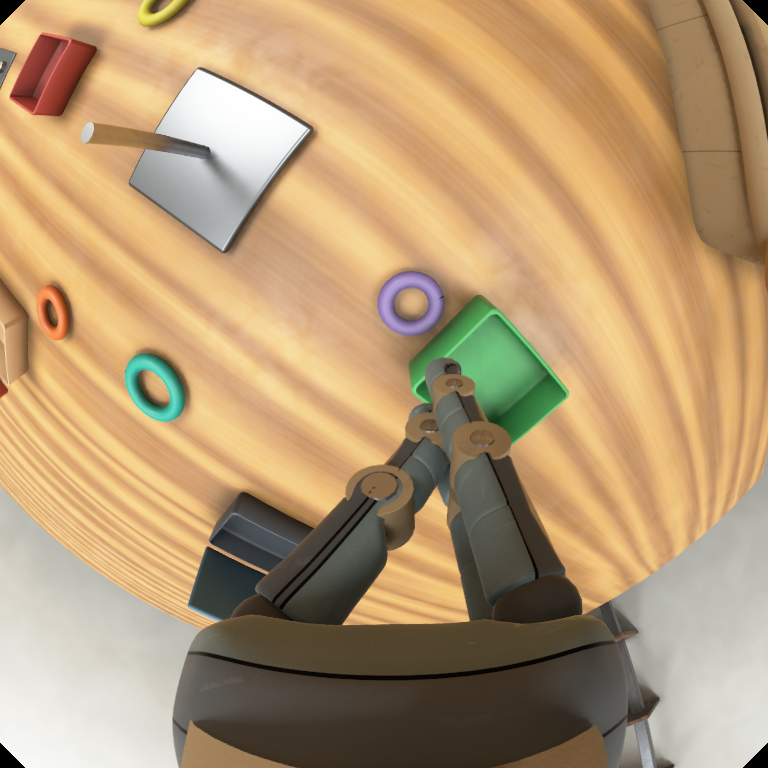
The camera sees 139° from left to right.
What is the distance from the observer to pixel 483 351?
237 mm

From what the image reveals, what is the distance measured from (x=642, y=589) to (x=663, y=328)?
2077 millimetres

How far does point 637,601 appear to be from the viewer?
3.772 ft

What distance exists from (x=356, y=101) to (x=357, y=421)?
25.2 centimetres

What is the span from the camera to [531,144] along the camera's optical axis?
0.159 m

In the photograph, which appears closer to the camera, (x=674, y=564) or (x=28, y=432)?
(x=28, y=432)

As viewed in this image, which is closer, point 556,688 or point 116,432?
point 556,688

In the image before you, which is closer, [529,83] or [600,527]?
[529,83]

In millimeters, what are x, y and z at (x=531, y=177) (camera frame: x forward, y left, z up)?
(172, -103, 144)

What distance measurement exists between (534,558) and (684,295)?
13.20 inches

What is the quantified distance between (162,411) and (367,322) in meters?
0.220

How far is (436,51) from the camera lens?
0.126 m

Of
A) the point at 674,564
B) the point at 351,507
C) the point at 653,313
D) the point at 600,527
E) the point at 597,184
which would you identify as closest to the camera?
the point at 351,507

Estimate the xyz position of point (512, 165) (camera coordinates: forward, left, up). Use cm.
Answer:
(16.9, -8.8, 15.0)

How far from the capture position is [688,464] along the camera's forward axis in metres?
0.326

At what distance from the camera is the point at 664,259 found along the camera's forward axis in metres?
0.189

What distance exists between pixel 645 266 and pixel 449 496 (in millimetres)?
271

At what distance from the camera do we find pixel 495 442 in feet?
0.235

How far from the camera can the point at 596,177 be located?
6.49 inches

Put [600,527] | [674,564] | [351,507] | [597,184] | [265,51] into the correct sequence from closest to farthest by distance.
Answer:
[351,507] → [265,51] → [597,184] → [600,527] → [674,564]

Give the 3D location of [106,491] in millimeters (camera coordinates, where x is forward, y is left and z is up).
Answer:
(362, 462, -179)

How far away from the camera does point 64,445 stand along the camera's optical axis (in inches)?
12.46

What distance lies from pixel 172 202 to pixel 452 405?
0.239 meters
